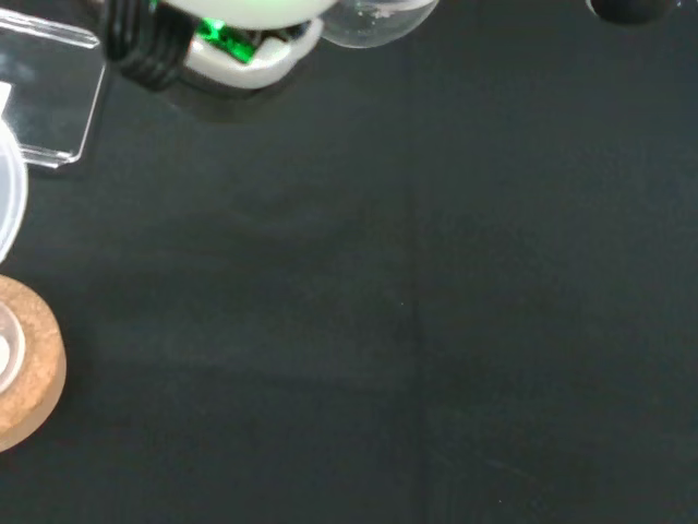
[request] Hey, which is nearer the camera, the spot at (x=496, y=385) or the spot at (x=132, y=461)?
[reply] The spot at (x=132, y=461).
[request] Any idea how far the spot at (x=496, y=385) is from the spot at (x=194, y=173) (cm)?
[reply] 21.8 cm.
[request] Please tell me the depth of the spot at (x=384, y=502) as seen from the camera. In cm, please.
[reply] 34.5 cm.
[request] I'd like to know the distance between the spot at (x=356, y=271) and the spot at (x=132, y=461). In cm, please.
[reply] 16.0 cm.
